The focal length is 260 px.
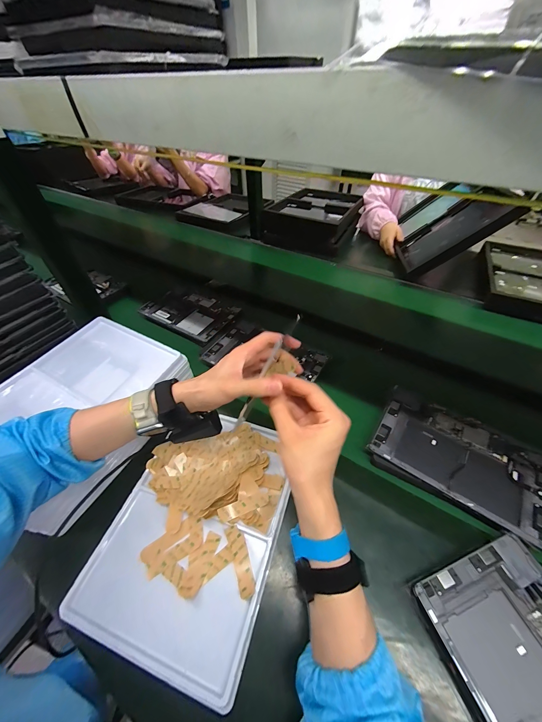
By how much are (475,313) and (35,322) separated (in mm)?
1162

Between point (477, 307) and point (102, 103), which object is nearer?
point (102, 103)

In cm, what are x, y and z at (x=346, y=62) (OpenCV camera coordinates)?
(4.7, -18.5, 16.3)

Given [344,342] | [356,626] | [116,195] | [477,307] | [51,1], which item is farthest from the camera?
[116,195]

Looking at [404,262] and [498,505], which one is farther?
[404,262]

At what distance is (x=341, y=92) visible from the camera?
6.54 inches

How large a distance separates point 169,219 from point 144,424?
123.6cm

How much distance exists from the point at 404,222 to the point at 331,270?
0.42m

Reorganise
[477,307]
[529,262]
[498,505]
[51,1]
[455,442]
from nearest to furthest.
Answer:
1. [51,1]
2. [498,505]
3. [455,442]
4. [477,307]
5. [529,262]

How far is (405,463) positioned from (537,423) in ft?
1.09

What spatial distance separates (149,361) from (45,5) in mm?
454

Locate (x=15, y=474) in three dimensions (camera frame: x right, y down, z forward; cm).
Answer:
(-27.4, 12.1, 28.2)

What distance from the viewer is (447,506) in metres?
0.41

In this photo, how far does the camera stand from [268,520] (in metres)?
0.40

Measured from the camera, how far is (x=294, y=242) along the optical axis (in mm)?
1033

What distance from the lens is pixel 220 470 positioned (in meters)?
0.44

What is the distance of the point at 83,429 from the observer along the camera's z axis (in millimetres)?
325

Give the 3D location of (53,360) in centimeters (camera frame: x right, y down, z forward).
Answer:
(-42.6, -0.1, 51.5)

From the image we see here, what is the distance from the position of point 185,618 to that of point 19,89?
0.70m

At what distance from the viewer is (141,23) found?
1.112 ft

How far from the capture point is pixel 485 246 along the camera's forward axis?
3.306ft

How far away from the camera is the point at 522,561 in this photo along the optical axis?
1.141ft
